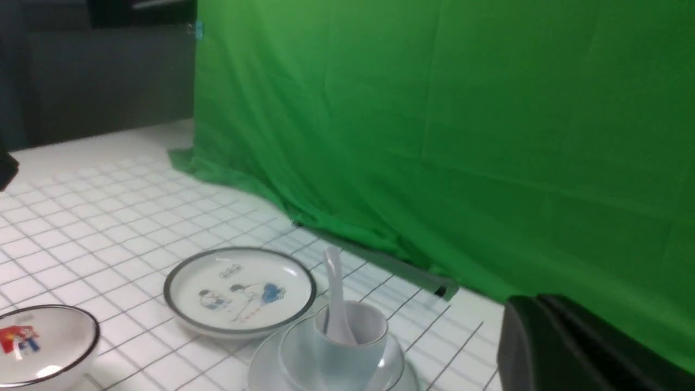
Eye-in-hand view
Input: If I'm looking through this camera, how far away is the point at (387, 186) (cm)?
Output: About 77.7 cm.
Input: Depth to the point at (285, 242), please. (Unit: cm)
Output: About 78.2 cm.
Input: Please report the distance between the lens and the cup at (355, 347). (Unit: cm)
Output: About 46.0 cm.
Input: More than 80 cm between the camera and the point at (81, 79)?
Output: Yes.
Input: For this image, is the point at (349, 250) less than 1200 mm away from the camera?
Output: Yes.
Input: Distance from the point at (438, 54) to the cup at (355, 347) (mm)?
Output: About 420 mm.
